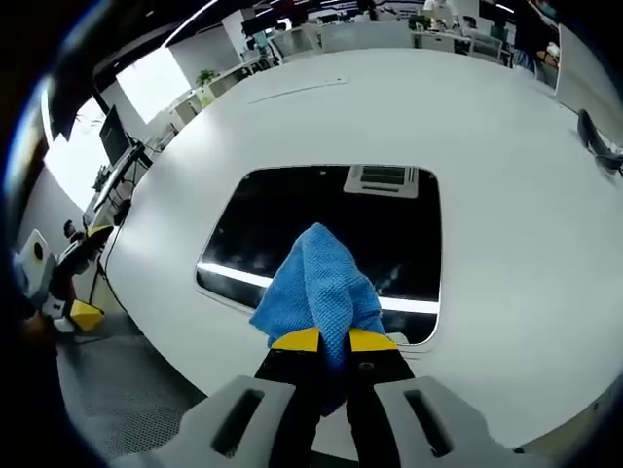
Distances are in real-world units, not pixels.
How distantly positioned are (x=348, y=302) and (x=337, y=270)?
0.067 feet

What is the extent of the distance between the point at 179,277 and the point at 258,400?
0.707 ft

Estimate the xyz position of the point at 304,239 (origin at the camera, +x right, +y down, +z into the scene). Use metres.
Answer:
(-0.012, 0.001, 0.139)

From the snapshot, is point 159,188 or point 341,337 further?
point 159,188

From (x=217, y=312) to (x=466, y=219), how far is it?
0.245 m

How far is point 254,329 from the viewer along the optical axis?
0.152 meters

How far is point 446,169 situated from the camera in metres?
0.182

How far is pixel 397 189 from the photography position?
17.6 cm

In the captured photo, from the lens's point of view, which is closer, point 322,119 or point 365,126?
point 365,126

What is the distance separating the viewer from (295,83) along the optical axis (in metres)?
0.474

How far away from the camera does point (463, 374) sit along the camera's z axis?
9.3cm

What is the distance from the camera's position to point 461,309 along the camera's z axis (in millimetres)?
117

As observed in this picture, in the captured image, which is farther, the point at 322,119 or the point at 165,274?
the point at 322,119

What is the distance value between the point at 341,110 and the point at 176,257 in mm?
339

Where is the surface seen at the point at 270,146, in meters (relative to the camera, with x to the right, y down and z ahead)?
(-0.081, -0.140, 0.288)

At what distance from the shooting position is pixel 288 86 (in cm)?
47.1

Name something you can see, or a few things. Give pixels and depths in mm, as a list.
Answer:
- white table (487, 166): 170 mm

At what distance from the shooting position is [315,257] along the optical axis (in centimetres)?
12.6
